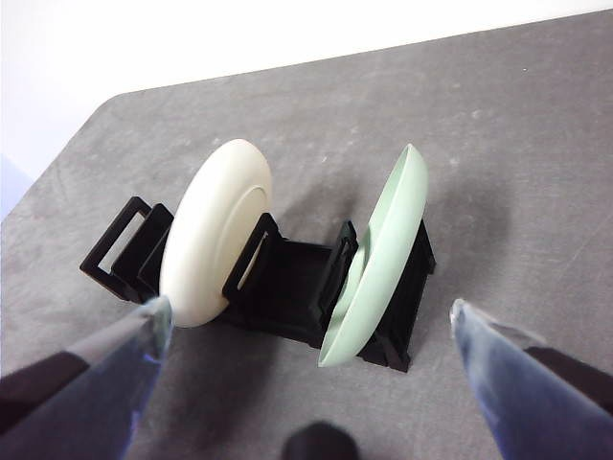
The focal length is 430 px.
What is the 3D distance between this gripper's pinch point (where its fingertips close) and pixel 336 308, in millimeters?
305

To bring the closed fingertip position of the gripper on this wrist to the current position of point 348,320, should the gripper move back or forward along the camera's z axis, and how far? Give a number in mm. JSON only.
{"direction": "forward", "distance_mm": 150}

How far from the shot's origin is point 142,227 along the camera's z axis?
0.549 metres

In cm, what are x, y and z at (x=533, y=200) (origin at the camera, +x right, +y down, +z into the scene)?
(22.8, -2.9, 45.3)

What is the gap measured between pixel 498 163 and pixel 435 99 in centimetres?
15.9

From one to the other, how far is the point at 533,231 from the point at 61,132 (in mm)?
1234

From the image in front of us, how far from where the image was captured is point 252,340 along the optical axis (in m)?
0.472

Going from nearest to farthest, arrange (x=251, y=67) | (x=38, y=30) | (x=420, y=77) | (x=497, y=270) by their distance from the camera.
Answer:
(x=497, y=270) < (x=420, y=77) < (x=251, y=67) < (x=38, y=30)

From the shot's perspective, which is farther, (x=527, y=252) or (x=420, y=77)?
(x=420, y=77)

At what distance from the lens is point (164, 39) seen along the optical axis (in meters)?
0.868

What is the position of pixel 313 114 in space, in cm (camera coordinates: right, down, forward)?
(-0.1, -18.4, 69.5)

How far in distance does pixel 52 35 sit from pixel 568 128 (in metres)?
1.014

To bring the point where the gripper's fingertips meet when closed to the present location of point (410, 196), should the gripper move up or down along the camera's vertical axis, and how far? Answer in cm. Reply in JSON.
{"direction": "up", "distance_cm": 4.7}

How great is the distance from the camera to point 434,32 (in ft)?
2.279

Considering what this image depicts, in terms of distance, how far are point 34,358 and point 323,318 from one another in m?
0.423

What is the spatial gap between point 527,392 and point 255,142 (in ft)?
2.131

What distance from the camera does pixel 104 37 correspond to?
905 mm

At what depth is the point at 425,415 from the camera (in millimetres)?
365

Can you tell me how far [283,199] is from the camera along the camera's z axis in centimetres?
59.7

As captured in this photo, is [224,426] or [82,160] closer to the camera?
[224,426]

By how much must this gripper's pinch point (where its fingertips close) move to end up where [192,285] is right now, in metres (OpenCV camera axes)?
(-0.102, 0.022, 0.230)

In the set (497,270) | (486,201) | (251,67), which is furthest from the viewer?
(251,67)

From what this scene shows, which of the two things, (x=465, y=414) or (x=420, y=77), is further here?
(x=420, y=77)

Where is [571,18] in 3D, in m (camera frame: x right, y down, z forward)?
(0.363, -0.297, 0.609)

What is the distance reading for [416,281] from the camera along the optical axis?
421 mm

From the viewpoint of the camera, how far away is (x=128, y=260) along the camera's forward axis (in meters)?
0.533

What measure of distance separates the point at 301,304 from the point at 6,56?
1036 mm
